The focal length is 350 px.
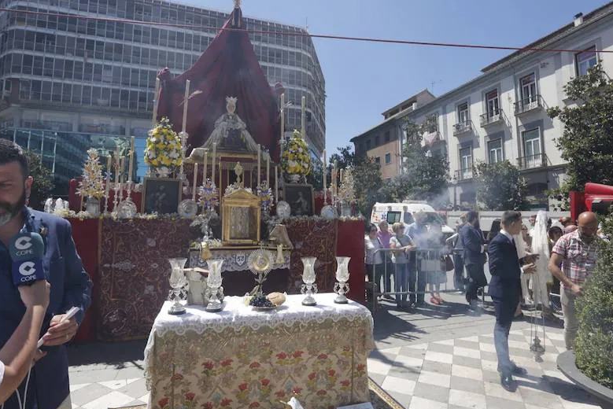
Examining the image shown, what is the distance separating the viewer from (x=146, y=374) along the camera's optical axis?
2.86 meters

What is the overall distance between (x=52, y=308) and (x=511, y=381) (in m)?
4.54

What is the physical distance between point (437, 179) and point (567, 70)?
10.2 meters

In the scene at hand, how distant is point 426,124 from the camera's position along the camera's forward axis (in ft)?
96.9

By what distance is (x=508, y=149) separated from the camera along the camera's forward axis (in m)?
24.1

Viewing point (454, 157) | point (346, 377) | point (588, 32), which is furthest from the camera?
point (454, 157)

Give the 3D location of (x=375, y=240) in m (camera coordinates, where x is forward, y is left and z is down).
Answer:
(7.89, -1.57, 0.80)

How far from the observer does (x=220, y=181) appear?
6.74m

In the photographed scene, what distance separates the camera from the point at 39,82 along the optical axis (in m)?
33.9

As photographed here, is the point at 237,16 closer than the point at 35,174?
Yes

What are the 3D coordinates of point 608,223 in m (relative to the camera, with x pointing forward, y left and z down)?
(3.27, -2.85, 0.18)

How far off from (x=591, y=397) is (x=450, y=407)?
5.46 feet

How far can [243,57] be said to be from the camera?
7784mm

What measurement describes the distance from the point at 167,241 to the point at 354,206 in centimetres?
385

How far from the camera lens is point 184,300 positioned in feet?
11.3

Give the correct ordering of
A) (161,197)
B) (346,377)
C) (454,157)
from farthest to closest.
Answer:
(454,157), (161,197), (346,377)

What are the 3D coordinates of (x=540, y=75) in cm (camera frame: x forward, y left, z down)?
(2165, -1475, -815)

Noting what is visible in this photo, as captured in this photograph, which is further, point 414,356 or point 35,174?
point 35,174

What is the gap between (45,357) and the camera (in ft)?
5.88

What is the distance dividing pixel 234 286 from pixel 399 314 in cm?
338

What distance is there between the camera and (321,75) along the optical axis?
49421 mm

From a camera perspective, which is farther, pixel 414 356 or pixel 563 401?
pixel 414 356

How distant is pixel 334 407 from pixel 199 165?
507cm
